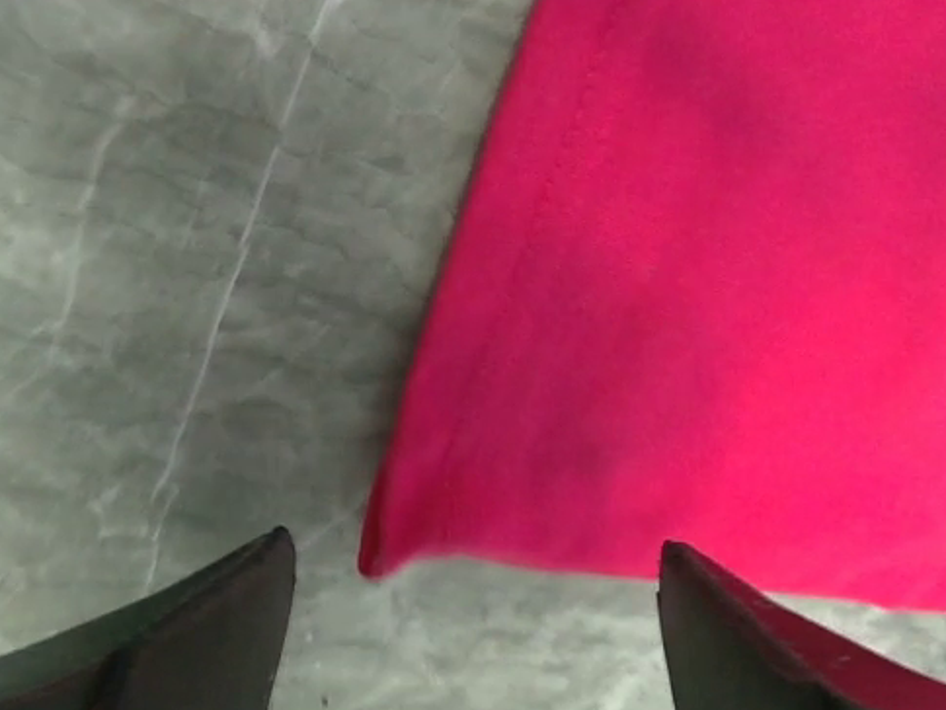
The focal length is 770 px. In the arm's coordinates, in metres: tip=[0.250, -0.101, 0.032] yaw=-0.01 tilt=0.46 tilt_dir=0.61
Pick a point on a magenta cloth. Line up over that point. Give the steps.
Magenta cloth: at (783, 301)
Spot straight below the gripper: (440, 489)
Gap right in the image ≈ 0.082 m
Gap up in the image ≈ 0.032 m
Image right, in the arm's axes = (cos(yaw), sin(yaw)) = (cos(-0.01), sin(-0.01)) = (1.000, -0.010)
Image up, in the arm's axes = (-sin(yaw), cos(yaw)) = (0.010, 1.000)
Move = gap right × image right + gap up × image up = 0.082 × (1.000, -0.010) + 0.032 × (0.010, 1.000) = (0.082, 0.031) m
Target = tip + move = (0.250, -0.101) + (0.082, 0.031) = (0.332, -0.070) m
Length of the move = √(0.082² + 0.031²) = 0.088 m
Lined up before moving (within 0.02 m)? 0.088 ≥ 0.02, so no
